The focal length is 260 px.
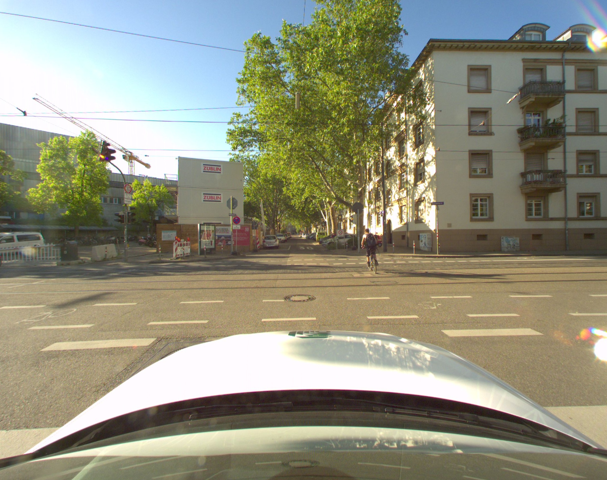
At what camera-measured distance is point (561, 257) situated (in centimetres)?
1522

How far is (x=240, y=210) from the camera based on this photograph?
26.2 metres

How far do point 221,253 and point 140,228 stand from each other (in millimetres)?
46423

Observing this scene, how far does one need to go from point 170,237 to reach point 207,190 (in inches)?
219

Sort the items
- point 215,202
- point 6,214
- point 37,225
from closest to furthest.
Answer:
point 215,202 → point 37,225 → point 6,214

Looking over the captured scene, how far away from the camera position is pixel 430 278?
29.1 ft

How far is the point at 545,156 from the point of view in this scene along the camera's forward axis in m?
19.0

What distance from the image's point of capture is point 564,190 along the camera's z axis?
62.2 ft

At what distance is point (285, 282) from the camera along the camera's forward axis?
8.38 m

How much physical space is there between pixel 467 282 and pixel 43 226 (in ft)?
185

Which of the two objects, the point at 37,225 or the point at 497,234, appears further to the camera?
the point at 37,225

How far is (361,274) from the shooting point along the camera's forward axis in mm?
9957

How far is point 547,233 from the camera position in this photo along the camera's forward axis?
1899cm

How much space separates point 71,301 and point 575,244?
2886cm

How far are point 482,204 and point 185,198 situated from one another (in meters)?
27.0

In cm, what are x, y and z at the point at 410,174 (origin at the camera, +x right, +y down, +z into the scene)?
(958, -585, 2285)

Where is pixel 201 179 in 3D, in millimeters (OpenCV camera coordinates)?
(-9858, -5807, 24809)

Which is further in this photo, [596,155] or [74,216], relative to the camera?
[74,216]

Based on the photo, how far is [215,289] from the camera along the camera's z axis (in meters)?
7.42

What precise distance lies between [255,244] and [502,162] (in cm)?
2095

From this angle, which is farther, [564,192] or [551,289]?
[564,192]

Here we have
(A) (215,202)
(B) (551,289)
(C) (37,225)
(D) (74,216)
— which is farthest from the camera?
(C) (37,225)

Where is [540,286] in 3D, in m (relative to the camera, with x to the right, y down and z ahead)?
(6.71, 1.30, 7.30)
